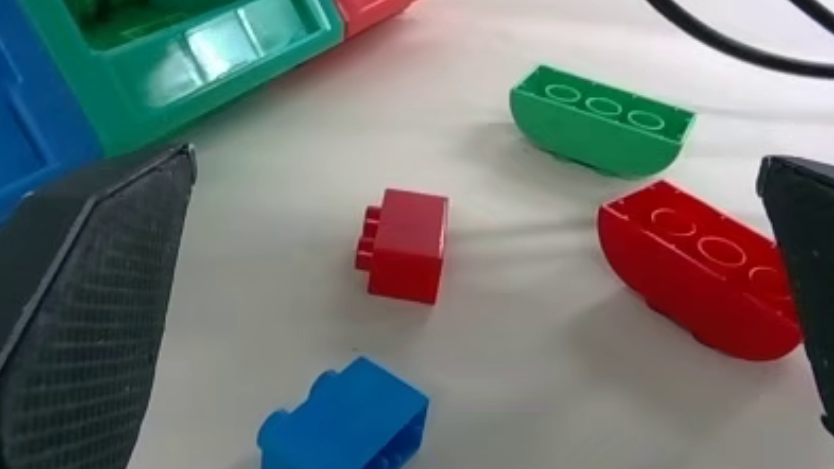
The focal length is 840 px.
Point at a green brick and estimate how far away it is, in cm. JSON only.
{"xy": [616, 132], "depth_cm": 29.2}
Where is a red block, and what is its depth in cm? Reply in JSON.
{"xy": [400, 255], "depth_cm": 22.2}
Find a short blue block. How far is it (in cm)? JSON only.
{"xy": [332, 450], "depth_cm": 16.1}
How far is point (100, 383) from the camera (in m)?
0.072
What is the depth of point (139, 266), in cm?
8.2
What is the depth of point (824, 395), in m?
0.088
